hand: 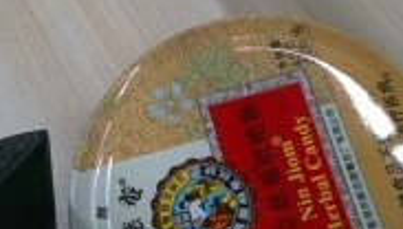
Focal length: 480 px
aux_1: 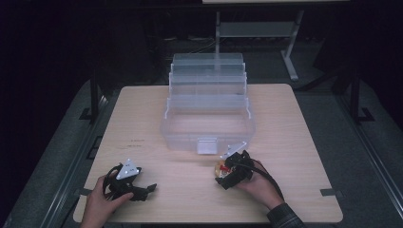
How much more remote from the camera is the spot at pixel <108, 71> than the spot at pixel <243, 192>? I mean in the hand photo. Approximately 3.3 centimeters.
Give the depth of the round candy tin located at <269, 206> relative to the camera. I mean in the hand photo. Approximately 8.4 centimeters.
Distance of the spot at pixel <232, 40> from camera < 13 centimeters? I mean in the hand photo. Yep.
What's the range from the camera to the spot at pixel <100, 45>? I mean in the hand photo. Approximately 12.1 centimeters.
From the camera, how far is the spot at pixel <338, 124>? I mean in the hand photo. Approximately 8.8 centimeters.
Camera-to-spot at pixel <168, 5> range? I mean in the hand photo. Approximately 12.3 centimeters.
